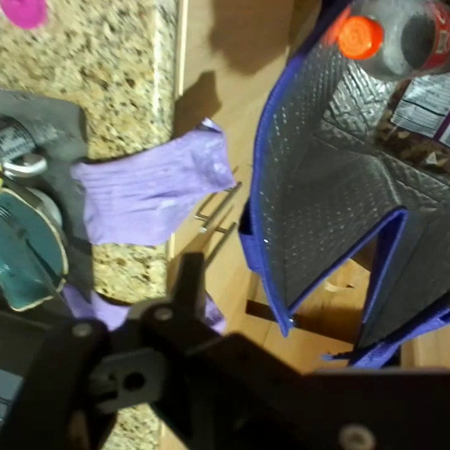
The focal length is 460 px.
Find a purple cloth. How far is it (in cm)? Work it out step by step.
Position in the image: (147, 186)
Edge pixels: (83, 215), (229, 165)
Apparent size = sqrt((229 - 83)^2 + (215 - 165)^2) = 154 px
Physical size ≈ 18.5 cm
Distance = focal length * physical size / apparent size = 460 * 18.5 / 154 = 55.3 cm
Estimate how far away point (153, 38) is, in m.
0.436
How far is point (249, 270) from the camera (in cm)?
147.6
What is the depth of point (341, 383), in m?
0.092
